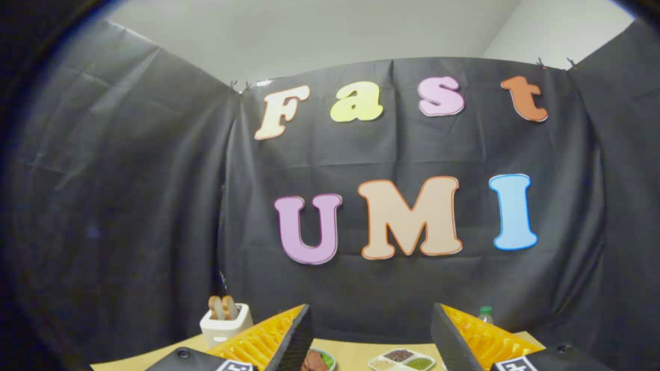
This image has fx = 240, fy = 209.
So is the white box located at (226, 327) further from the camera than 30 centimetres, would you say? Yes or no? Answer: yes
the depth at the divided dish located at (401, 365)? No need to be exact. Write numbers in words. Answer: forty-eight centimetres
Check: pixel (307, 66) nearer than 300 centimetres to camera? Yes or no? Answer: yes
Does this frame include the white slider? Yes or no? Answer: no
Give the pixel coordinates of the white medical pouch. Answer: no white medical pouch in this image
